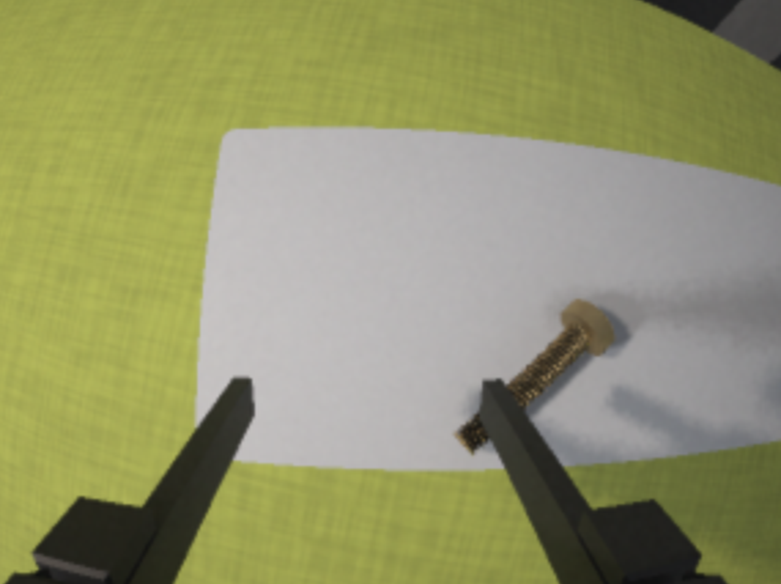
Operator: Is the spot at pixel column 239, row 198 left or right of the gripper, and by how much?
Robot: 0.088 m left.
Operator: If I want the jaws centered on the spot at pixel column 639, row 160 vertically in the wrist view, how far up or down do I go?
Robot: Shift 0.109 m up to line up.
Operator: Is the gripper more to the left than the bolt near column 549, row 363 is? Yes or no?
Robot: yes
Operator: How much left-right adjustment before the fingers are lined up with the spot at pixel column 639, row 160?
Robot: 0.212 m right.
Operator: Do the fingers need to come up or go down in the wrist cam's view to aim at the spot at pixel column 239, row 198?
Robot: Up, in its own frame.
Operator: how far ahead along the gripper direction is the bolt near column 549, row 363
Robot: Around 0.102 m forward.
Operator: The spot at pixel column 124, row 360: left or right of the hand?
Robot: Going by the photo, left.
